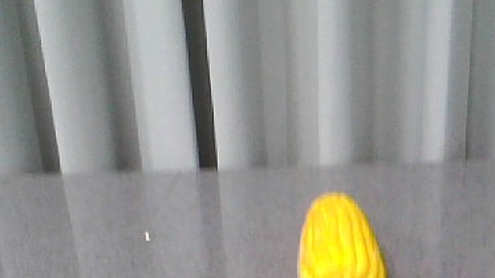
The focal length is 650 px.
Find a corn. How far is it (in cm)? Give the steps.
Position in the image: (340, 268)
Opposite edges: (299, 263), (382, 263)
Size in pixels = 382 − 299 = 83 px
Actual size ≈ 4.9 cm
Depth = focal length × actual size / size in pixels = 650 × 4.9 / 83 = 38.4 cm
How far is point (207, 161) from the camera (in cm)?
73.7
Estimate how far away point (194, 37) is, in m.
0.686
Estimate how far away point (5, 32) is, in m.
0.685
